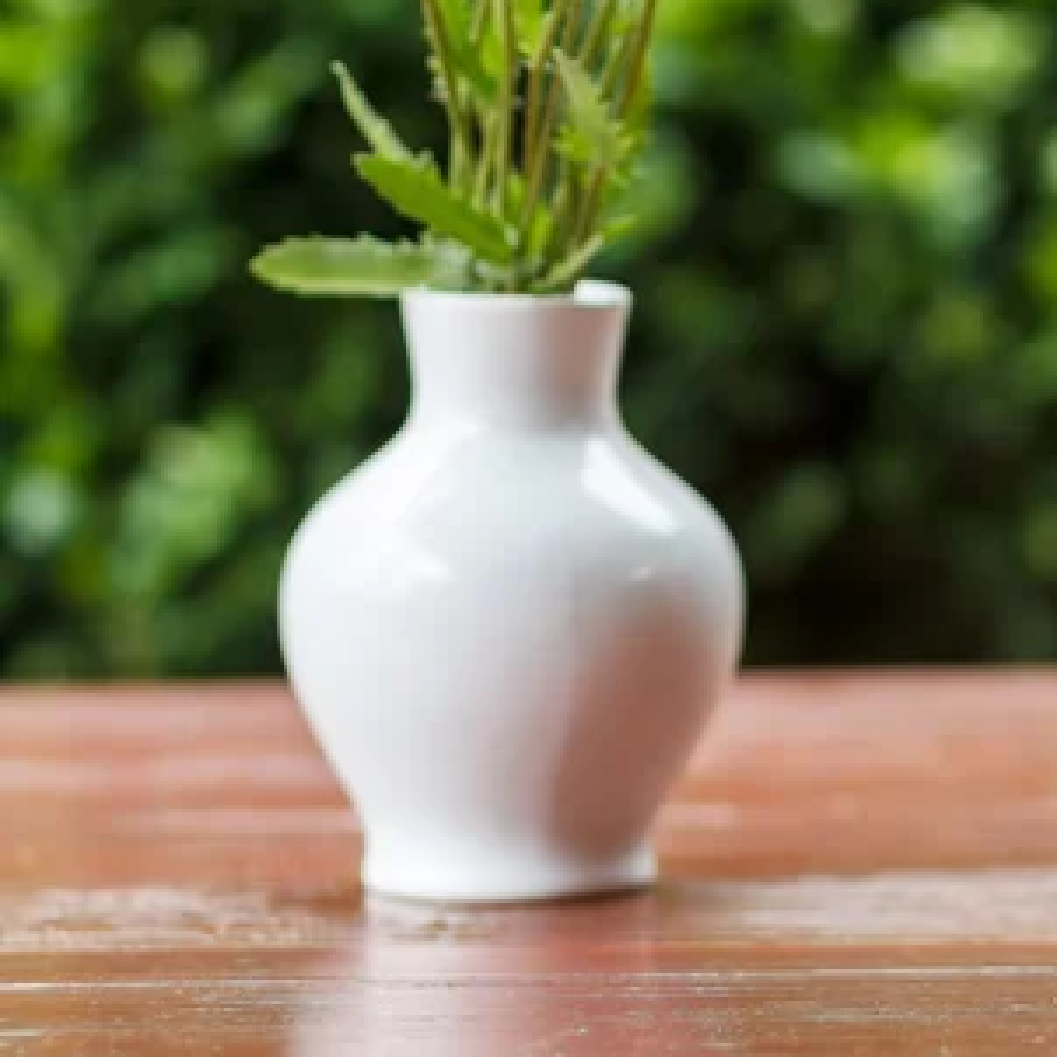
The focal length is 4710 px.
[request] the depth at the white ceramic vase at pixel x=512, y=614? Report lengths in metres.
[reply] 0.750
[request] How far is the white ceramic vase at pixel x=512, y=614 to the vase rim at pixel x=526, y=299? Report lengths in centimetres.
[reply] 5.2
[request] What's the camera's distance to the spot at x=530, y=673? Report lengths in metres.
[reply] 0.750
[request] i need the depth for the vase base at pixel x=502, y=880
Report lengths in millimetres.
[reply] 766
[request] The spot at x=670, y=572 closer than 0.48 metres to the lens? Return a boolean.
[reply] False
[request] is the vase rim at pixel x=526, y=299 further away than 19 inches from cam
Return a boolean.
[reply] True
